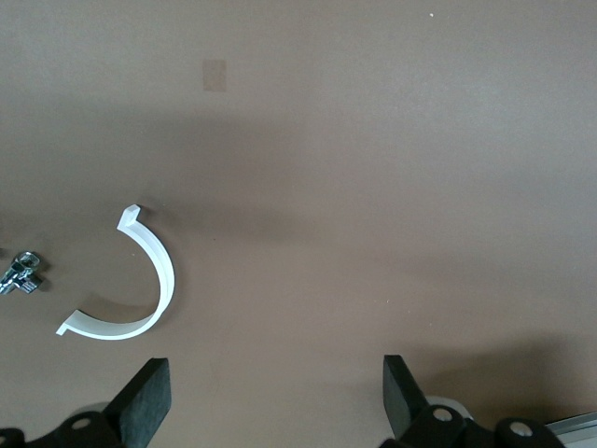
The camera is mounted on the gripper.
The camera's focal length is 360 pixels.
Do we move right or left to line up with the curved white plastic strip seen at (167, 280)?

Left

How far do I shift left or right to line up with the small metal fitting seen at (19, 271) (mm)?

Left: 325 mm

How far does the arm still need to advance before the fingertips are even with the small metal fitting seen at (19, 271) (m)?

0.260 m

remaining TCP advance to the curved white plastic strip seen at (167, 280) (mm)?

260 mm

